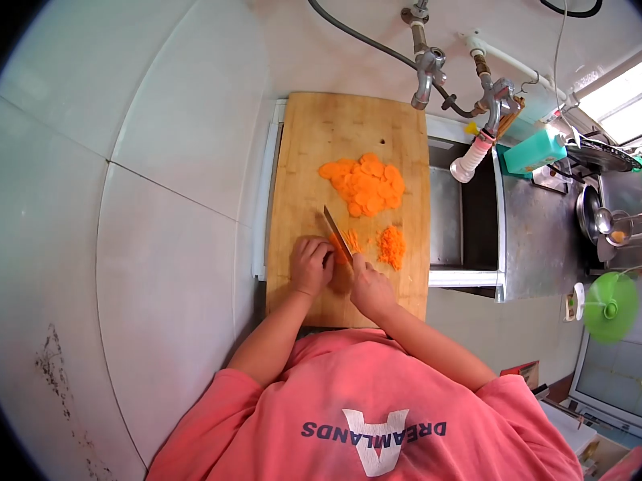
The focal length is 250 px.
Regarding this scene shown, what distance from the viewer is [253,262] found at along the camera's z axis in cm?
53.4

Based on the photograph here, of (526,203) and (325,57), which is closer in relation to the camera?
(325,57)

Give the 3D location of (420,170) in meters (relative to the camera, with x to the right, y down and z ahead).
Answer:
(0.238, -0.169, 0.542)

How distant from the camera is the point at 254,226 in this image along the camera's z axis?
1.770 ft

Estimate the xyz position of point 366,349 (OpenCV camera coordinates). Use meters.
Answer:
(0.069, 0.169, 0.351)

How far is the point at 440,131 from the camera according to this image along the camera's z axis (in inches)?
23.61

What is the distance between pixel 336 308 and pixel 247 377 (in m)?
0.27

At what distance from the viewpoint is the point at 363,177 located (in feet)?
1.63

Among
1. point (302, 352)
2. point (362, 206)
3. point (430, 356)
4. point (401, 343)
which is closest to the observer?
point (430, 356)

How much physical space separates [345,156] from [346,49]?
0.831 ft

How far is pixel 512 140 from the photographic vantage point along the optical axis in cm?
58.1

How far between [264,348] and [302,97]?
0.57 meters

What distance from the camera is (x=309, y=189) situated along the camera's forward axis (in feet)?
1.77

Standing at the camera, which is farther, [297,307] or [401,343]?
[297,307]

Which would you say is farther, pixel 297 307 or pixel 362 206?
pixel 362 206

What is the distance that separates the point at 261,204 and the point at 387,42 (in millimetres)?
449

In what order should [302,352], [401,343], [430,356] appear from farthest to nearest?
[302,352]
[401,343]
[430,356]

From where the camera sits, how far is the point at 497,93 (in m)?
0.24

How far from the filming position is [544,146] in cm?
39.3

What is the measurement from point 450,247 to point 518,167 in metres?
0.36

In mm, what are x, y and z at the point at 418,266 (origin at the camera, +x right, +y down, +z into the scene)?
(220, 60, 523)

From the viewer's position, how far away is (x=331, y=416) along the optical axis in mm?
201

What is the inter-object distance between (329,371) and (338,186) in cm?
37.1
